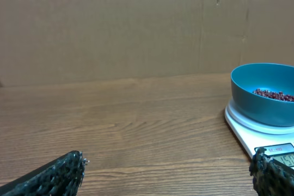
Under 0.3 m from my fingertips to the bowl @ <281, 92>? Yes or no? no
